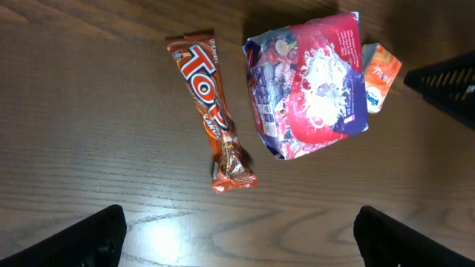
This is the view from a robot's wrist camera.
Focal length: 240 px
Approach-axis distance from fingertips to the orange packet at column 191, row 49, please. Approx. 17.6 cm.
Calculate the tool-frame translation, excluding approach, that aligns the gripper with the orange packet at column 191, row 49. You'd move 4.6 cm left and 4.3 cm up.
